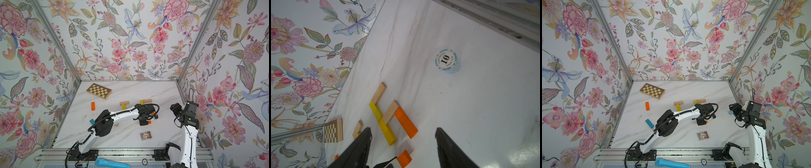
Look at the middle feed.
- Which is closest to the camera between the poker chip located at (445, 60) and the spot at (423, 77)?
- The poker chip located at (445, 60).
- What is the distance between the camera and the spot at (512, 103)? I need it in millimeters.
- ~174 millimeters.
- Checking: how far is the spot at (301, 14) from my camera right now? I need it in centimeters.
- ~37.1 centimeters.
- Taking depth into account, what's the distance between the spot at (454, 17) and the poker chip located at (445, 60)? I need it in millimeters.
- ~140 millimeters.
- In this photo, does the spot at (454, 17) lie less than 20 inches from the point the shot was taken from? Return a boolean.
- True
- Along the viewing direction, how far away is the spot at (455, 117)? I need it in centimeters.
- ~22.7 centimeters.
